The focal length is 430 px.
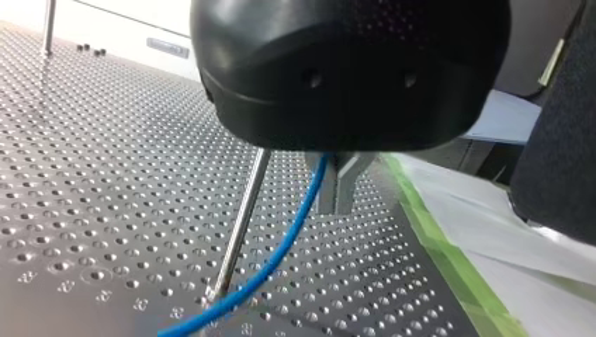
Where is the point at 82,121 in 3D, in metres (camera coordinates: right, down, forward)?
(-0.233, -0.064, 0.453)

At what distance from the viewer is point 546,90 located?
1210 mm

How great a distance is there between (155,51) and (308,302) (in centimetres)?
112.0

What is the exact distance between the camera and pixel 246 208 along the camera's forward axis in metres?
0.242

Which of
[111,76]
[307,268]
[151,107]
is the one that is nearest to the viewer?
[307,268]

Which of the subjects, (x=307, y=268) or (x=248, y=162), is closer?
(x=307, y=268)

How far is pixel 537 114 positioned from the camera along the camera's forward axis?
3.604ft

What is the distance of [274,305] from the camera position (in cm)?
27.2

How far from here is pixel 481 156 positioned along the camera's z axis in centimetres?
137.7

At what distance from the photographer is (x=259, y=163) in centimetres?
23.3

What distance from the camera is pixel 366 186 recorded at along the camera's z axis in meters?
0.571

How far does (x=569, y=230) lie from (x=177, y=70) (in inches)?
41.08

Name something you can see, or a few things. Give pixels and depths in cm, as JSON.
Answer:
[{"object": "plain post", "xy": [241, 232], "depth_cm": 24.7}]

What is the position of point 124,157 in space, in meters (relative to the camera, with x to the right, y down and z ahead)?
(-0.168, -0.023, 0.404)

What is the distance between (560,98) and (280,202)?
0.607m

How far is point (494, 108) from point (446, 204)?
22.73 inches

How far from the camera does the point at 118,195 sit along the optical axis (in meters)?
0.336

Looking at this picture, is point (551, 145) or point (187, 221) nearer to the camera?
point (187, 221)
